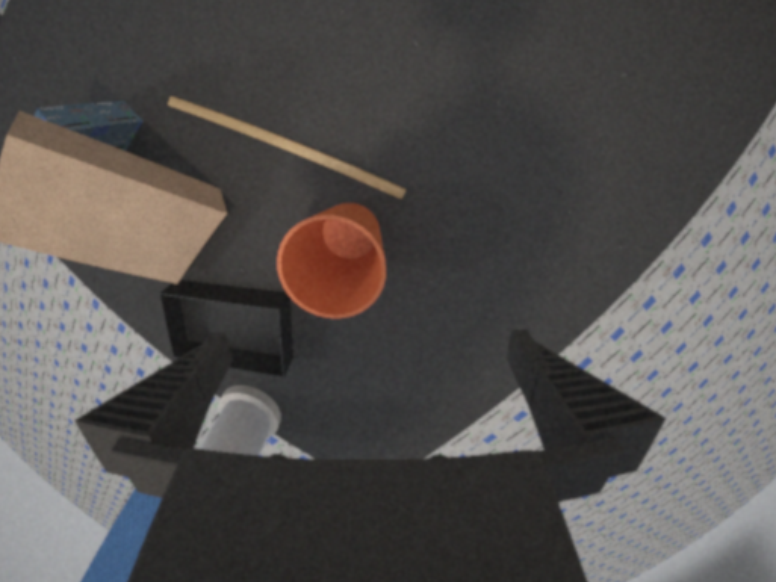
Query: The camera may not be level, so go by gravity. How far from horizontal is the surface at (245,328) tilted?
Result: 0°
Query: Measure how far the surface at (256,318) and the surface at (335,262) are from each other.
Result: 13.3 centimeters
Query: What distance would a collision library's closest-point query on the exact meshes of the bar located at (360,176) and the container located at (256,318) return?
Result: 14.8 centimeters
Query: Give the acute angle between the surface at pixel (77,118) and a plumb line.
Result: 0°
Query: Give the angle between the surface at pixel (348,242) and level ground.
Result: 0°
